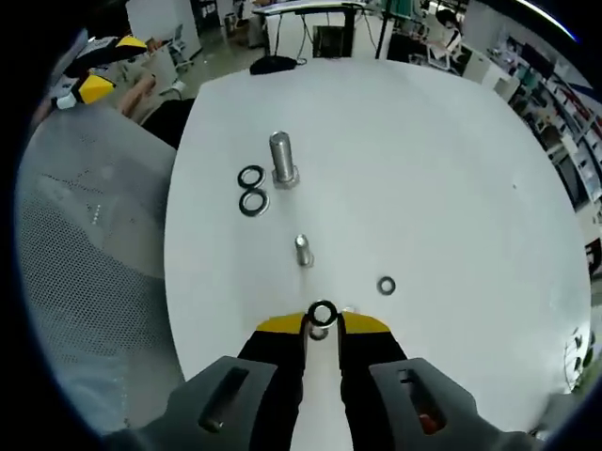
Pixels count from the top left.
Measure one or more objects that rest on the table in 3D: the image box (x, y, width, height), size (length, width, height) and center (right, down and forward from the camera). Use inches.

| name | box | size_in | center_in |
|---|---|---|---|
| silver metal bolt | [294, 234, 20, 34] | [0.6, 0.4, 2.4] | [0.1, 0.9, 6.4] |
| silver metal bolt | [269, 132, 30, 57] | [1.1, 0.8, 2.7] | [-0.7, -2.5, 7.8] |

